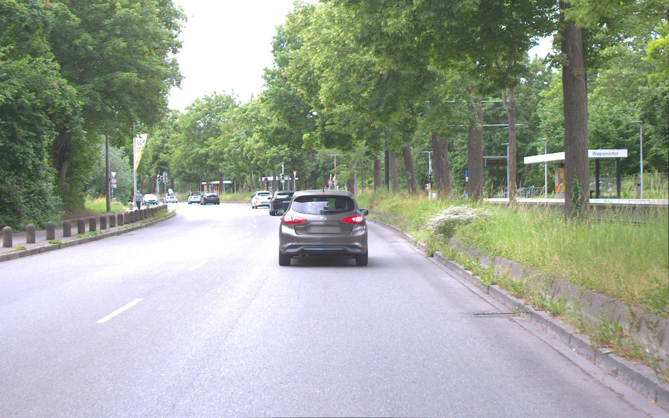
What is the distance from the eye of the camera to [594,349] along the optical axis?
35.5 feet

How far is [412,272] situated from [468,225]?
573 centimetres

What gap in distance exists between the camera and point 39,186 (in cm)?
4667

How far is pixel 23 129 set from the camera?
39033 mm

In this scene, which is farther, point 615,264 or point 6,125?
point 6,125

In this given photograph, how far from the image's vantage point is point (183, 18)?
6219 cm

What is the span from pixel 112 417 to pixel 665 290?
16.5 feet

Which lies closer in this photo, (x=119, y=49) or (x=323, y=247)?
(x=323, y=247)

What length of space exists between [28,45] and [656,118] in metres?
39.1

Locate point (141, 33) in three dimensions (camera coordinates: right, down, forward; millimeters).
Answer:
(-8597, -7668, 53800)

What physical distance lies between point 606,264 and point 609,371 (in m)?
3.34

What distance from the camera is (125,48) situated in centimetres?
5244

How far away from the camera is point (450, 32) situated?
23.9 m

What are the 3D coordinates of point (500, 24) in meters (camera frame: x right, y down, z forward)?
(3.50, -3.74, 24.86)

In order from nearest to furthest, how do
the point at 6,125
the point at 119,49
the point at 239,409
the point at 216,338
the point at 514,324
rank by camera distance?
the point at 239,409 < the point at 216,338 < the point at 514,324 < the point at 6,125 < the point at 119,49

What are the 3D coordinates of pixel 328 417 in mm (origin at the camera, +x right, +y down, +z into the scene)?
(-23, 1434, 8102)

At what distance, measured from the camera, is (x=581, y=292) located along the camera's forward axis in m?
13.8

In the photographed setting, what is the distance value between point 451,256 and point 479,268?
14.0 ft

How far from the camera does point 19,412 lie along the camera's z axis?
8.27 meters

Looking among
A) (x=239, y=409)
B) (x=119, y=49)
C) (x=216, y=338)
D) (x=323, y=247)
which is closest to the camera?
(x=239, y=409)

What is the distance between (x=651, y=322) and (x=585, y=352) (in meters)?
1.31

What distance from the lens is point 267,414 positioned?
834 cm
